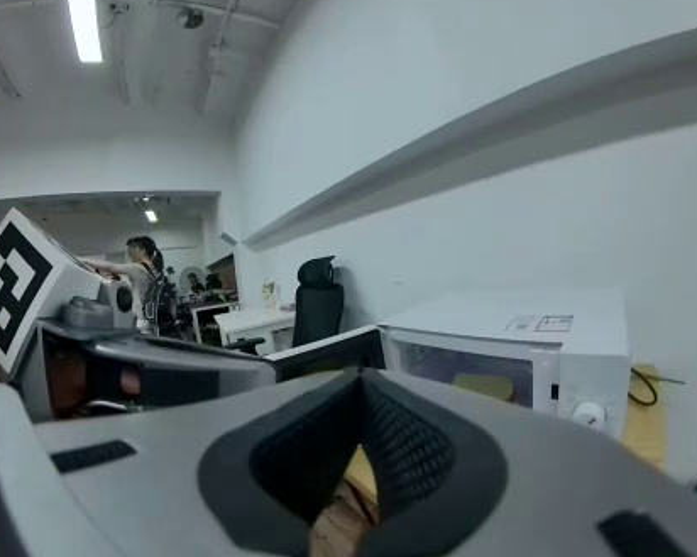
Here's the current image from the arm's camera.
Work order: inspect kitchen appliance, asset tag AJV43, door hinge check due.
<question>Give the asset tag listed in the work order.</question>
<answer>AJV43</answer>
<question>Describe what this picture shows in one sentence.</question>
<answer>A wide-angle view from a gripper shows a white microwave with its door open against a white wall, with a black office chair, a white desk and a person in the background.</answer>
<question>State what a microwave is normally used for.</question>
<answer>It is used for heating or cooking food.</answer>
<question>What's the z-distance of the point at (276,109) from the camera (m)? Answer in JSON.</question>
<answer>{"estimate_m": 1.72}</answer>
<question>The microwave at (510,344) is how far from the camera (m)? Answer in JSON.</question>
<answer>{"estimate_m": 0.33}</answer>
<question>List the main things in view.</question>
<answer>Microwave, office chair, desk, person, ceiling light, black-and-white marker</answer>
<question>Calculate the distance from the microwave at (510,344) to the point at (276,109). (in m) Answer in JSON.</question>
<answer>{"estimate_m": 2.15}</answer>
